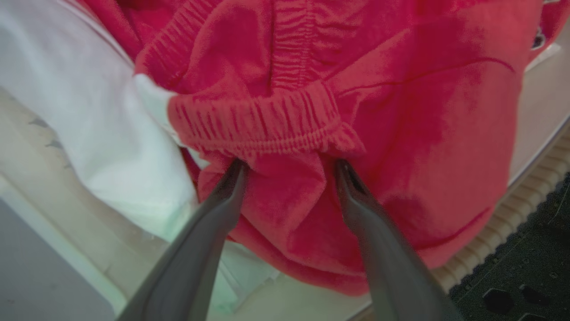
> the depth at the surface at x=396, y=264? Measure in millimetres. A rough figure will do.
~61 millimeters
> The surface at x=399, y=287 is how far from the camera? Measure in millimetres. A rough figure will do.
~57 millimeters
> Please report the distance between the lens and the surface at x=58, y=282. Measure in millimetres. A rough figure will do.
~219 millimeters
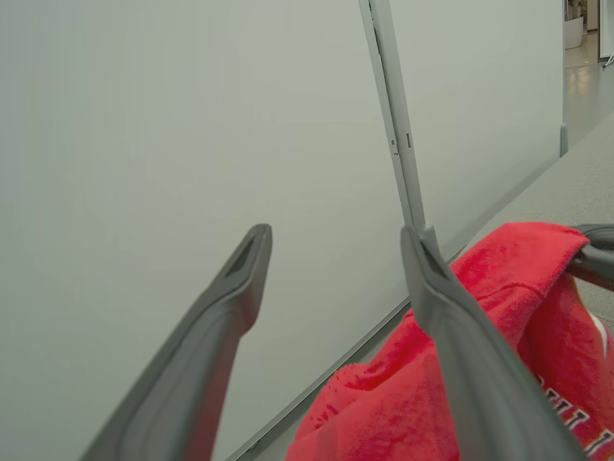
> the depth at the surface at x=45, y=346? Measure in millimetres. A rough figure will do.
~458 millimeters
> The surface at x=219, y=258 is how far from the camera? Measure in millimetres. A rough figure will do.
~572 millimeters
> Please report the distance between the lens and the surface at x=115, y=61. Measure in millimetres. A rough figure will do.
~422 millimeters
